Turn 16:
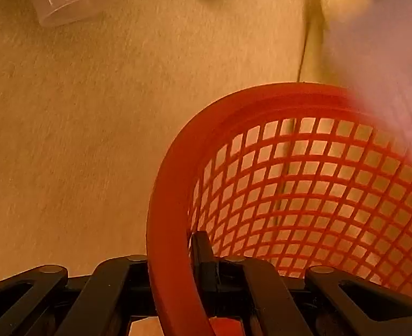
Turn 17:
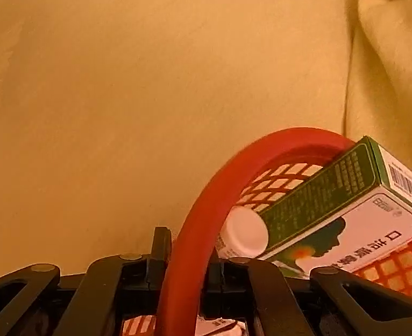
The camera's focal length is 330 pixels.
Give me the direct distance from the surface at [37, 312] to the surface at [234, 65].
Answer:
around 242 mm
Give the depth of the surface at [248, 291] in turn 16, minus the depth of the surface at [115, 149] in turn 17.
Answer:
-121 mm
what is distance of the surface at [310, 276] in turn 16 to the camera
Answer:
around 93 mm
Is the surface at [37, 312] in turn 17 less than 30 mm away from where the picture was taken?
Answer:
no
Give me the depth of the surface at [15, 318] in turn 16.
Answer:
around 65 mm
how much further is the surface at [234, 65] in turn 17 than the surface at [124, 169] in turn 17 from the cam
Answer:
around 57 mm
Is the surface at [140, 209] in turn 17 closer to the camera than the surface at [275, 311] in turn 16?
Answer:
no
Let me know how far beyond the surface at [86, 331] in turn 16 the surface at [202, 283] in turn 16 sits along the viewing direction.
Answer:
around 32 mm
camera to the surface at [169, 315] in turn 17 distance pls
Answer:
around 86 mm
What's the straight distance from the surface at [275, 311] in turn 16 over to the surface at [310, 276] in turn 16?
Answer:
around 22 mm
